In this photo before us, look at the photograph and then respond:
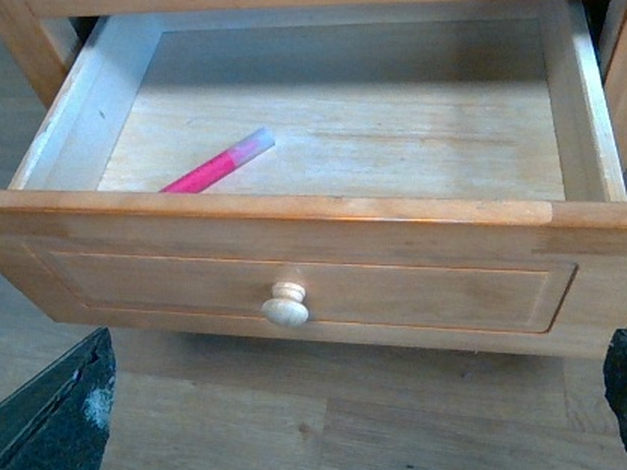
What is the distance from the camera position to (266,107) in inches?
18.53

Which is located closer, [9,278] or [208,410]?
[9,278]

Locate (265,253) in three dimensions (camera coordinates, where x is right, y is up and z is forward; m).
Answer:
(-0.025, -0.009, 0.308)

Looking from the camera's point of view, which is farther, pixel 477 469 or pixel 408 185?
pixel 477 469

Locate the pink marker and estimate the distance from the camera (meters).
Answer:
[215, 162], 0.432 meters

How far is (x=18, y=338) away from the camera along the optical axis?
0.739m

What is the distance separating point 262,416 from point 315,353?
0.292ft

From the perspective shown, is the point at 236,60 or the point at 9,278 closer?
the point at 9,278

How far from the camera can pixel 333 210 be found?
0.908 feet

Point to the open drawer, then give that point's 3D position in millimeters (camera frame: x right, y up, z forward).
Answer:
[420, 278], at (55, -22, 310)

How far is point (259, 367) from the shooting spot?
2.221 feet

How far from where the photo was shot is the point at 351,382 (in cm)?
65.3

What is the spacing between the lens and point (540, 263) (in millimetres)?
287

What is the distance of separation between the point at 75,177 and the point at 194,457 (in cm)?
35.0

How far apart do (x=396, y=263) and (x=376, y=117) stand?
0.181 m

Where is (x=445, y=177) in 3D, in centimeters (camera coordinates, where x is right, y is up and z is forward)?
(9.0, 3.9, 41.1)

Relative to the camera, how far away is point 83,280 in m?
0.362

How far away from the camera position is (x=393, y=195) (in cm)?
41.0

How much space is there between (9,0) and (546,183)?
378mm
